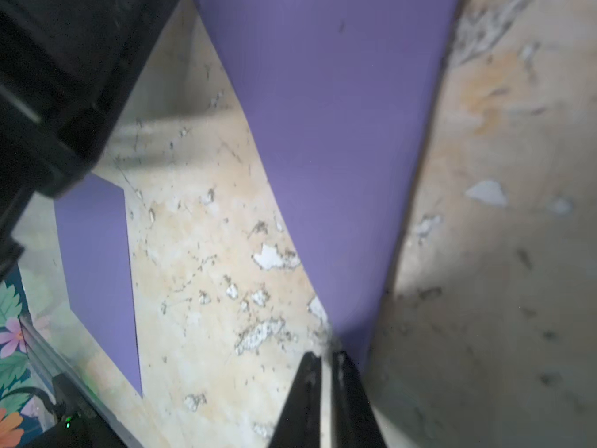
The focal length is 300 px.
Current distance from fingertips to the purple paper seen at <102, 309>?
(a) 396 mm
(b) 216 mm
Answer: b
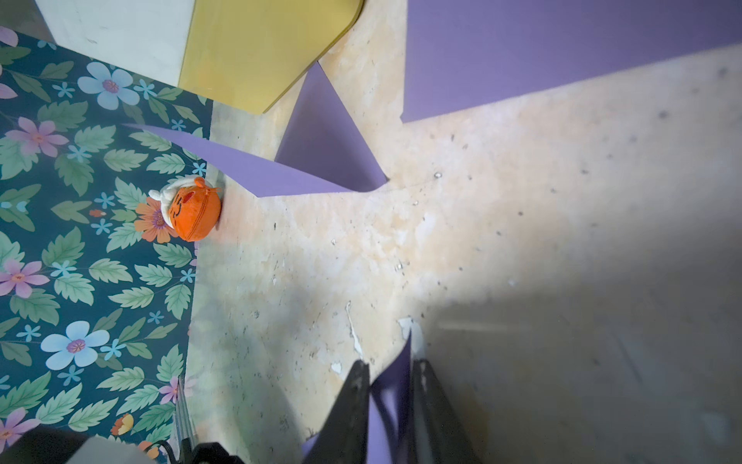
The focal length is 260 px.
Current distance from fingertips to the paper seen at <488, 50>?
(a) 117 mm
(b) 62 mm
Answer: a
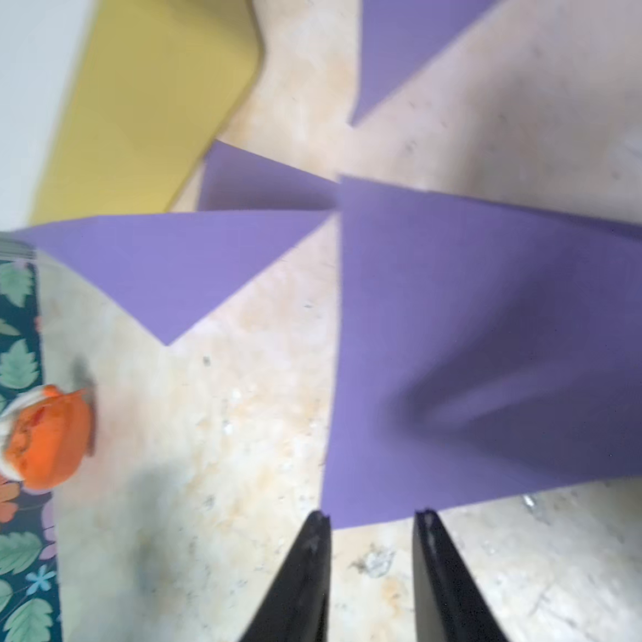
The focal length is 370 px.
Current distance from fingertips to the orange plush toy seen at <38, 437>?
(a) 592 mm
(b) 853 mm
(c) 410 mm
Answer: c
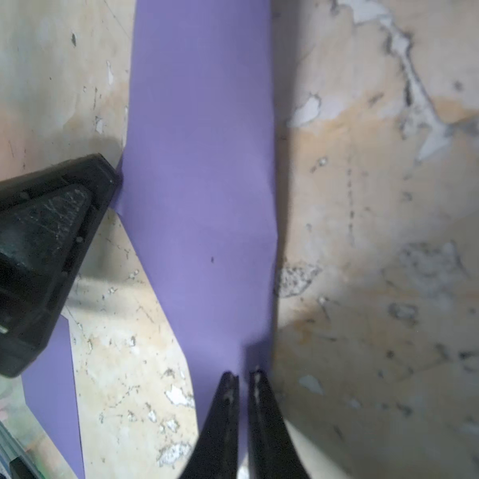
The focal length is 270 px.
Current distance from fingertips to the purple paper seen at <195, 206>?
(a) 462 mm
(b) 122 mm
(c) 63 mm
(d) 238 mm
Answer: c
